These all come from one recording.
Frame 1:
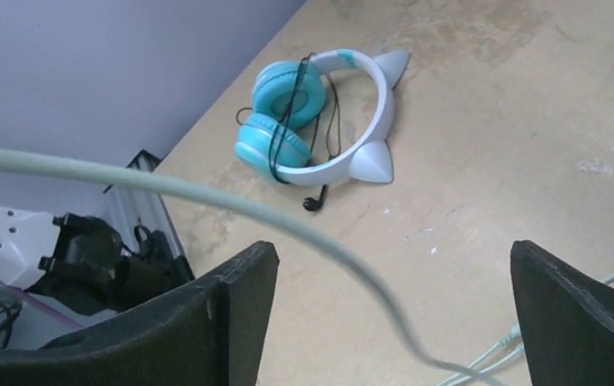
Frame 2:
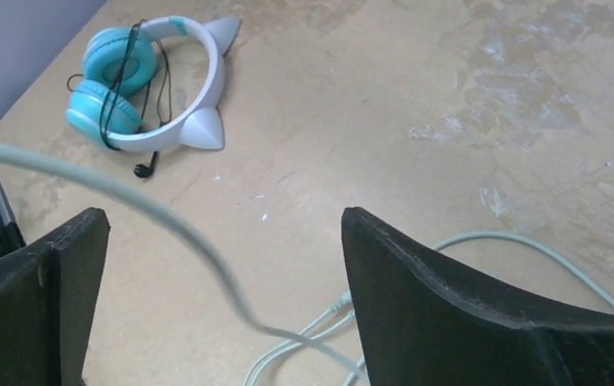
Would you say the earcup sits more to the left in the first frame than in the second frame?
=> no
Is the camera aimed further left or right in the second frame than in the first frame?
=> right
